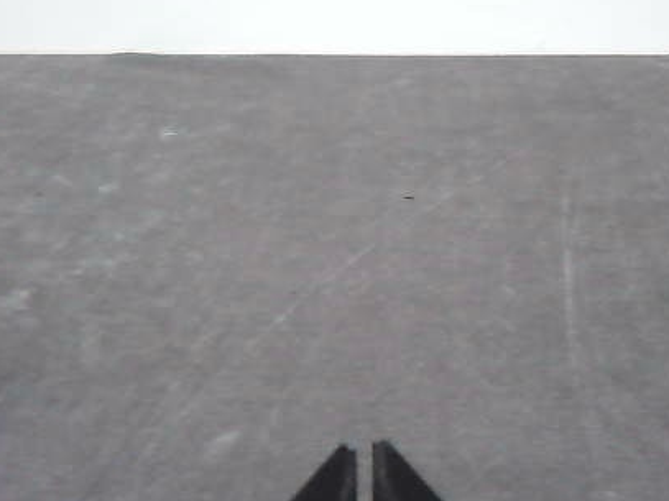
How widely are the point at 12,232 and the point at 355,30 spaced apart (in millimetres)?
381

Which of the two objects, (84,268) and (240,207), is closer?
(84,268)

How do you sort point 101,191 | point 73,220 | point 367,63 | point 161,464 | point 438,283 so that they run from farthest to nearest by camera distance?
point 367,63, point 101,191, point 73,220, point 438,283, point 161,464

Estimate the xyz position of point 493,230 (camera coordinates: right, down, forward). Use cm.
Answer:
(9.0, -1.1, 41.5)

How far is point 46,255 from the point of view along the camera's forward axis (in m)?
0.400

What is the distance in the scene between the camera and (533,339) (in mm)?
330

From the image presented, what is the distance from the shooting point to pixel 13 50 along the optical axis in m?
0.712

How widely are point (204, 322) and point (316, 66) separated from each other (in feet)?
1.276

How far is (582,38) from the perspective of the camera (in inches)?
26.56

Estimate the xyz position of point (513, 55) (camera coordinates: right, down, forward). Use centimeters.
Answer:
(16.5, -18.0, 69.2)

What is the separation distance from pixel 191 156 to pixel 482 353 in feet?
0.884

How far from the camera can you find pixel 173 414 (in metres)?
0.294

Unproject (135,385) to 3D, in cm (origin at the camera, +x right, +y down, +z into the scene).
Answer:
(-8.2, 5.6, 31.0)

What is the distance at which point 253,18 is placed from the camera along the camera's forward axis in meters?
0.686

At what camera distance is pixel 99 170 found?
1.616 ft

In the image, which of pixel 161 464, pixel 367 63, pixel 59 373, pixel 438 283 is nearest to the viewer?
pixel 161 464

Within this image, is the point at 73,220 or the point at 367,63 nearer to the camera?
the point at 73,220

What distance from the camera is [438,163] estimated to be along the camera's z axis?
493 millimetres

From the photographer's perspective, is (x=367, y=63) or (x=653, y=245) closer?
(x=653, y=245)

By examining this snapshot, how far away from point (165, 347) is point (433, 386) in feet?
0.393

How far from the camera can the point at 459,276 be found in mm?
375

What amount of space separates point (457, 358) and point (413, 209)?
141mm

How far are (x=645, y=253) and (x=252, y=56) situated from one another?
0.434 metres
